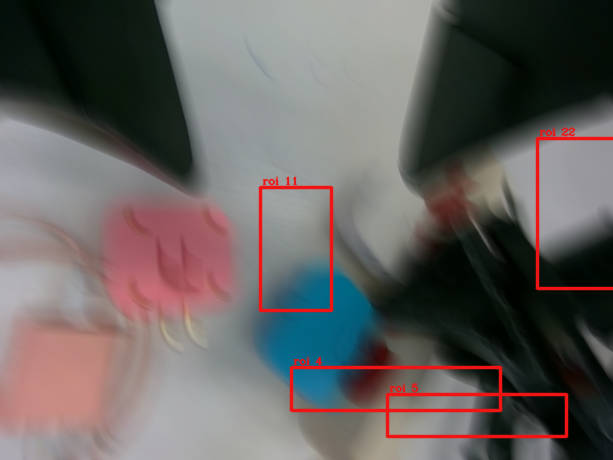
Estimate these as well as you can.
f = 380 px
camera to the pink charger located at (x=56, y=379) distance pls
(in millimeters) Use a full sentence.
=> From the lens, the pink charger located at (x=56, y=379) is about 158 mm away.
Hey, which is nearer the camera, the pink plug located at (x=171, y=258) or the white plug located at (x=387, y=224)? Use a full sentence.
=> In the depth comparison of the pink plug located at (x=171, y=258) and the white plug located at (x=387, y=224), the closer one is the pink plug.
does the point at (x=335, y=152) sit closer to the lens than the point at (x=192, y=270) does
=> nope
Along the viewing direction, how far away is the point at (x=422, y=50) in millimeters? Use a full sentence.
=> In this image, the depth of the point at (x=422, y=50) is roughly 338 mm.
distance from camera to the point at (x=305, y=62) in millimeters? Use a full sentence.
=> The z-distance from the camera to the point at (x=305, y=62) is 273 mm.
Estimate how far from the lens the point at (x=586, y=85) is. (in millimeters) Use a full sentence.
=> The z-distance from the camera to the point at (x=586, y=85) is 56 mm.
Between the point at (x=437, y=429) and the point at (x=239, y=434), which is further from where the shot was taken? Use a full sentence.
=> Of the point at (x=239, y=434) and the point at (x=437, y=429), the one sitting further away is the point at (x=437, y=429).
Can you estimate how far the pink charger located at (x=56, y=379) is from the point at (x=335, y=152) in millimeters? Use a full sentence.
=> The point at (x=335, y=152) and the pink charger located at (x=56, y=379) sit about 211 mm from each other.
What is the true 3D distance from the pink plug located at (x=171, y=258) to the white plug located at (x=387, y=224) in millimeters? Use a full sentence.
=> As the crow flies, the pink plug located at (x=171, y=258) to the white plug located at (x=387, y=224) is 133 mm.
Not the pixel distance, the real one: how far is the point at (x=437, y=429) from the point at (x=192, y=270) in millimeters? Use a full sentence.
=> In the real scene, the point at (x=437, y=429) and the point at (x=192, y=270) are separated by 232 mm, point to point.
